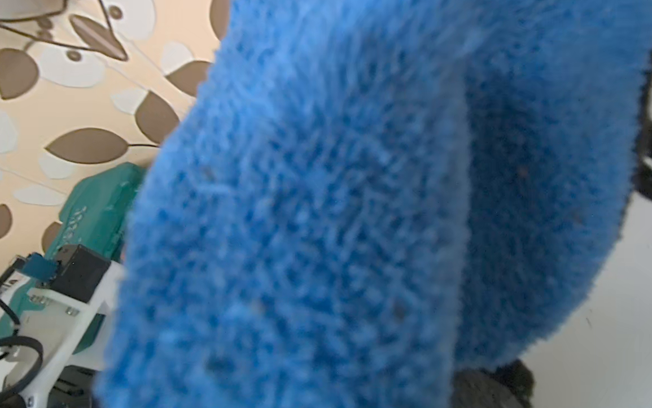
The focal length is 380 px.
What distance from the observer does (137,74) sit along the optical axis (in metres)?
0.571

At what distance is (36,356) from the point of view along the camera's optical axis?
0.279 meters

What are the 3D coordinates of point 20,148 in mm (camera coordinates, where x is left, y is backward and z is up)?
(472, -623, 83)

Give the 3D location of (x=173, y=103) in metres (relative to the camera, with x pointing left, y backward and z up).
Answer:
(0.239, -0.611, 0.151)

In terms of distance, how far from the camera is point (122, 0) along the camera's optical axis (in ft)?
1.635

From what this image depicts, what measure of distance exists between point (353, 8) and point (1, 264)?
3.201 feet

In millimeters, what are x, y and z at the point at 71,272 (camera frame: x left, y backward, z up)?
(182, -291, -45)

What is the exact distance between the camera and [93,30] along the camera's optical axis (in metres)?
0.518

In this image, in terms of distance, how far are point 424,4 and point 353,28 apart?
10mm

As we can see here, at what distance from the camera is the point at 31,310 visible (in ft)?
0.982

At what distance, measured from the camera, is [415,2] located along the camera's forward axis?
0.159 feet

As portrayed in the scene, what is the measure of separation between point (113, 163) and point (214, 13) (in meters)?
0.310

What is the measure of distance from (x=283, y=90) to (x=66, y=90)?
2.139 ft

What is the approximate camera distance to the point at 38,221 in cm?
73.1

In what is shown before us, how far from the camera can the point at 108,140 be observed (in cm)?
63.9

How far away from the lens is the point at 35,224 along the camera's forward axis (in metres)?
0.735
